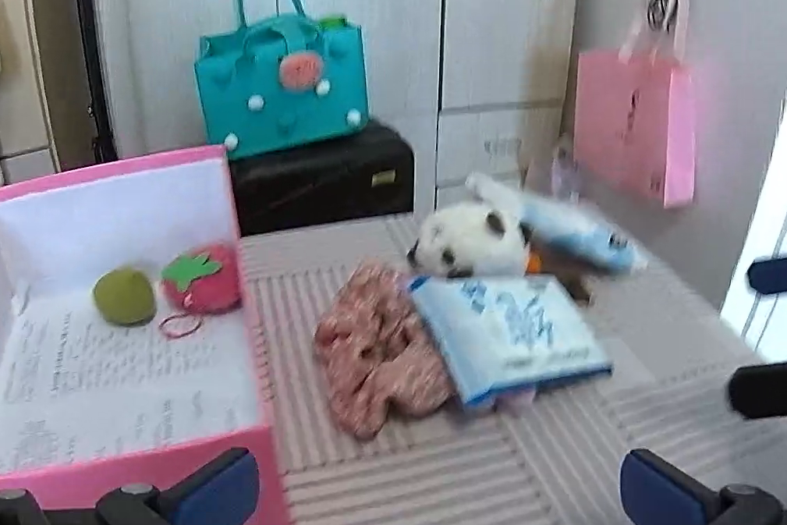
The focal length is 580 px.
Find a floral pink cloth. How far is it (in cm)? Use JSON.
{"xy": [381, 360], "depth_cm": 34.3}
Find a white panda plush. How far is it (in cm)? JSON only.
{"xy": [462, 240], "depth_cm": 38.7}
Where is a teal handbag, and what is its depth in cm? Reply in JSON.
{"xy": [285, 79], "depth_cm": 89.8}
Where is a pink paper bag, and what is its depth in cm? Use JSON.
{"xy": [636, 100], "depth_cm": 103.1}
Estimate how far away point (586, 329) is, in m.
0.389
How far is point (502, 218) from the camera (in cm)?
39.6
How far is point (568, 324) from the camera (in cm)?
38.1
